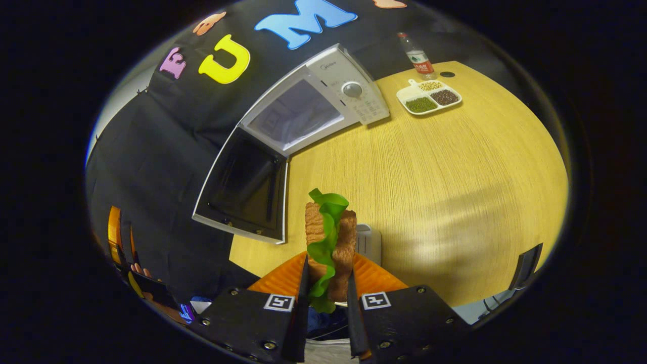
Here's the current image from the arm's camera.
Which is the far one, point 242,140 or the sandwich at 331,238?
point 242,140
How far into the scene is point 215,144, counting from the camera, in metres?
0.914 m
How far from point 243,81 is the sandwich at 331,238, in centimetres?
80.9 cm
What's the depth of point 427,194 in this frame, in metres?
0.229 m
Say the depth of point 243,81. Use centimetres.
53.0 cm
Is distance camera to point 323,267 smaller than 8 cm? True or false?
false
